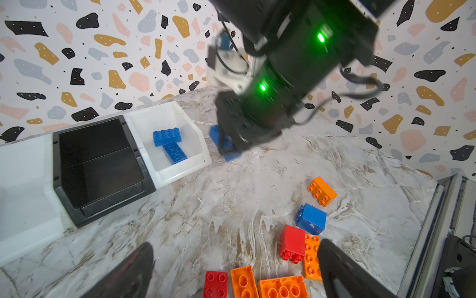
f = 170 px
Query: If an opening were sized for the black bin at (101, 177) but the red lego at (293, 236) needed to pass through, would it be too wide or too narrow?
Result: too wide
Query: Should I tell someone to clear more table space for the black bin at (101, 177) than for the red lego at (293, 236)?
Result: yes
